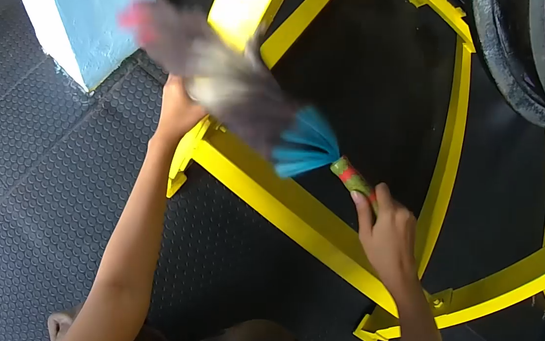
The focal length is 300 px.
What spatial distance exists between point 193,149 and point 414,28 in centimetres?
121.2

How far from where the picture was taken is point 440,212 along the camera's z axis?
32.50 inches

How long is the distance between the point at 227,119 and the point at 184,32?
0.385 ft

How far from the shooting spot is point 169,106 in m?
0.37

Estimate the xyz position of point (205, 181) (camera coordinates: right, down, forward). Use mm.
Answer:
(-154, 26, 691)

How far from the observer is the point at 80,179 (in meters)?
0.59

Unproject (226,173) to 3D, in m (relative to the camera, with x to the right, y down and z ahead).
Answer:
(-0.076, 0.006, 0.506)

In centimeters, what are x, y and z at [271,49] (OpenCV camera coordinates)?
(0.5, -32.0, 76.9)

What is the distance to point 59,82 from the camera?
61.3cm

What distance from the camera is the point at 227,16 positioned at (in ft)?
1.02

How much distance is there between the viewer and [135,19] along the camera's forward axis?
0.35 meters

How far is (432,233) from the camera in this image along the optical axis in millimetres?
798

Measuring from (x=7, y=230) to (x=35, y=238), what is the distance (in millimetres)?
81

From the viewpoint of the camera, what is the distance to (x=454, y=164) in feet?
2.97

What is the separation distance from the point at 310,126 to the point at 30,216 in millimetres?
631

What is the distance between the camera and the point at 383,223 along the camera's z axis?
0.32 m

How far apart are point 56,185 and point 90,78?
274 mm

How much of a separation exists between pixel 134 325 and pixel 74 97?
611 millimetres
